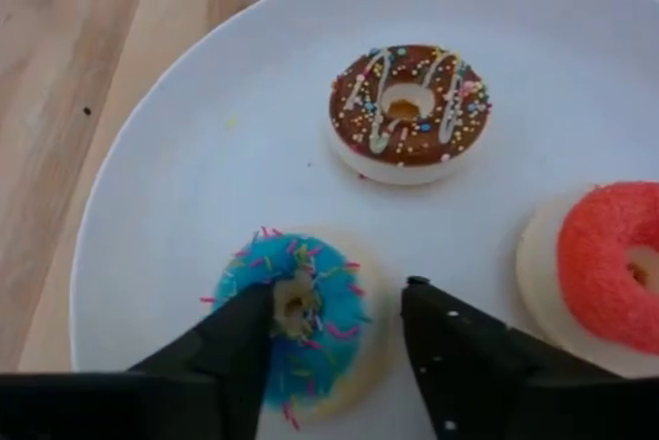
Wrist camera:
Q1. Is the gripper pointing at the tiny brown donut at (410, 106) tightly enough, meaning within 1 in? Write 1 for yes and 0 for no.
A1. 0

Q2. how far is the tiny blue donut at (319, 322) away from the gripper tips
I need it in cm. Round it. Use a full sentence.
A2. Measured at the fingertips, my distance to the tiny blue donut at (319, 322) is 2 cm.

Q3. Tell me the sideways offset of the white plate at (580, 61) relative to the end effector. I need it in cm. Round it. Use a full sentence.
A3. Relative to the jaws, the side-to-side position of the white plate at (580, 61) is 7 cm to the right.

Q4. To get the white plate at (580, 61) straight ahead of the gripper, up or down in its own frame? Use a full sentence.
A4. In the tool frame, the vertical direction toward the white plate at (580, 61) is up.

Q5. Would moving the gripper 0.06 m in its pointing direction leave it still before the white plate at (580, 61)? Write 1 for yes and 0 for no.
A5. 0

